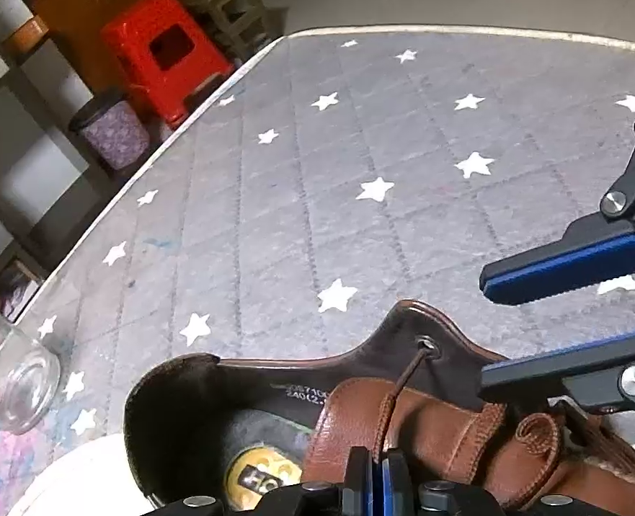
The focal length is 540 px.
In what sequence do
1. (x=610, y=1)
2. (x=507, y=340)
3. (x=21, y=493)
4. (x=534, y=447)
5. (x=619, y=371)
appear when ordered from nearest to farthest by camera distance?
1. (x=619, y=371)
2. (x=534, y=447)
3. (x=507, y=340)
4. (x=21, y=493)
5. (x=610, y=1)

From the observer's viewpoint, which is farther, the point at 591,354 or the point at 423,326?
the point at 423,326

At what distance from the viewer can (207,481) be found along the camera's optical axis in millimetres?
223

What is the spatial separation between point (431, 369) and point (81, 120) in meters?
2.102

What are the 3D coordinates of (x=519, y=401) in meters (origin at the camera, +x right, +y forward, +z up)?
(0.052, 0.129, -0.037)

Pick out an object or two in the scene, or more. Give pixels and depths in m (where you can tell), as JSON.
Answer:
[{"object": "lace", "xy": [386, 414]}, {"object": "shoe", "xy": [450, 428], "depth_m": 0.140}]

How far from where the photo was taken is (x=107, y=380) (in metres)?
0.347

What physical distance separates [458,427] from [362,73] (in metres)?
0.394

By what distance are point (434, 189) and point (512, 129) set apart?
7.4cm

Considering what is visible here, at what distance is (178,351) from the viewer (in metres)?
0.333

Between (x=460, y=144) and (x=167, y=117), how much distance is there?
1.943m

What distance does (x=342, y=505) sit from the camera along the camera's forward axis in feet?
0.329

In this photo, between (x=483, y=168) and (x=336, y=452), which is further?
(x=483, y=168)

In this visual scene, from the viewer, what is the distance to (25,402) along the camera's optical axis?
0.349m

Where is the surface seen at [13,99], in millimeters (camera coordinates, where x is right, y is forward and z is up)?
(-1198, 1808, 652)

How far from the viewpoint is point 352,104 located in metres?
0.440

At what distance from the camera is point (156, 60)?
6.707 ft

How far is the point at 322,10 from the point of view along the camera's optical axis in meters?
2.549
